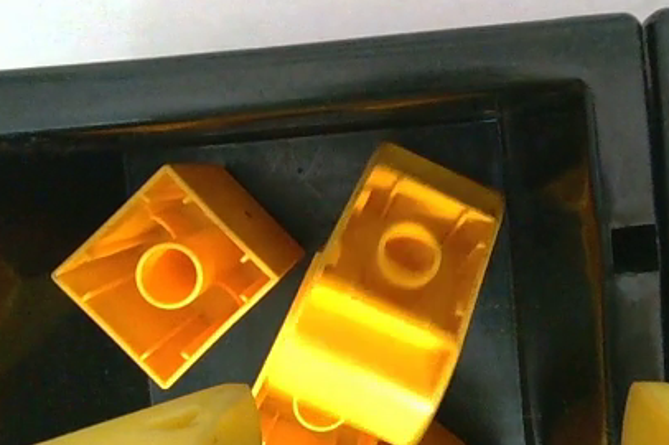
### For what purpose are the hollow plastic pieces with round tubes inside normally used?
Building and construction play.

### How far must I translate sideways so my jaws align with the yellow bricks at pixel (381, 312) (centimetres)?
left: 1.1cm

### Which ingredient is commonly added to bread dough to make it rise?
Yeast.

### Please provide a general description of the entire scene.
Several yellow-orange plastic toy blocks lie in a black container, with their hollow undersides visible on some of them. Pale yellow, smooth objects, possibly gripper fingers, enter from the lower edge of the image. A plain whitish surface is visible beyond the rim of the container.

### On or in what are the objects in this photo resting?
A black plastic tray or bin.

